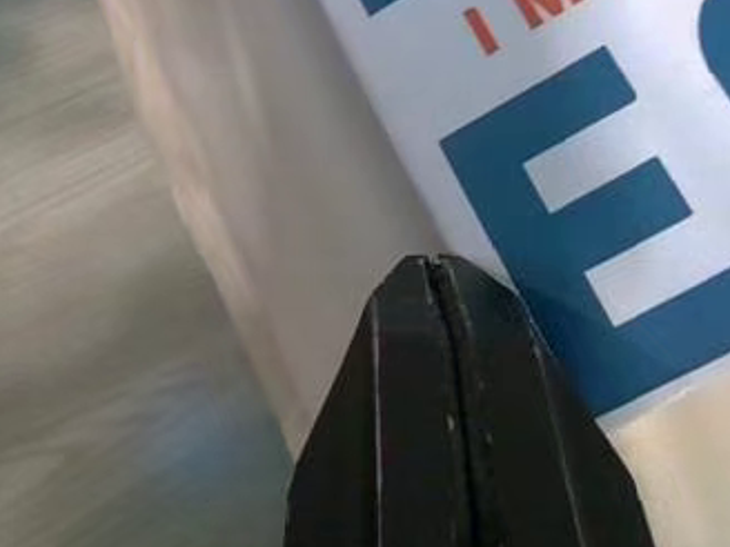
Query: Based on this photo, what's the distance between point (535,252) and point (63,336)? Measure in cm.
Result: I get 48.4 cm.
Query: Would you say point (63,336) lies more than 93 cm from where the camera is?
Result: No.
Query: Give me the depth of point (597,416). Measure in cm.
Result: 10.0 cm, roughly.
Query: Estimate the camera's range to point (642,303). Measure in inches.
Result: 3.9 in.
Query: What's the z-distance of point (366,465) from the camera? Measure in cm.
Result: 7.4 cm, roughly.
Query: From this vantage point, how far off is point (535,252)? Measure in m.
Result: Approximately 0.104 m.
